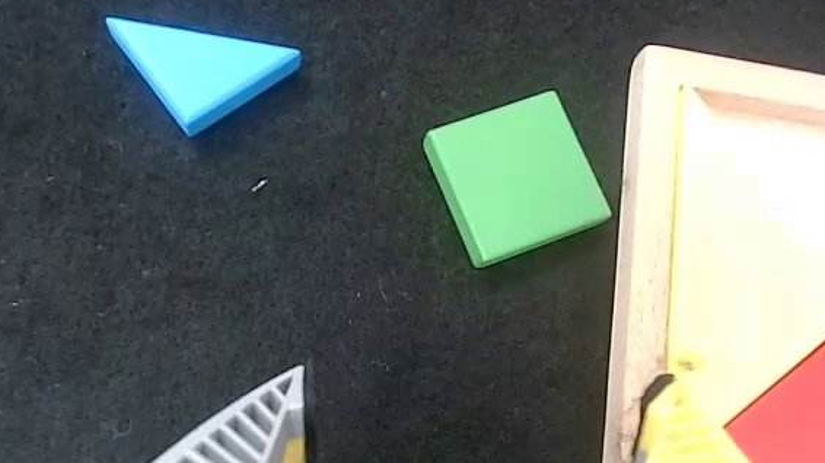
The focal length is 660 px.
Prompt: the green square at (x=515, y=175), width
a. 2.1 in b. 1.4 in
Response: b.

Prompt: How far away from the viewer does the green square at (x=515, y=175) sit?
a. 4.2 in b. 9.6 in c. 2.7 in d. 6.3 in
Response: d.

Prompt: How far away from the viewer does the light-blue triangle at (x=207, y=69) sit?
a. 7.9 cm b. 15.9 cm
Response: b.

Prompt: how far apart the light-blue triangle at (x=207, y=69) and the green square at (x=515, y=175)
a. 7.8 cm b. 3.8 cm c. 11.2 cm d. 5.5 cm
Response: a.

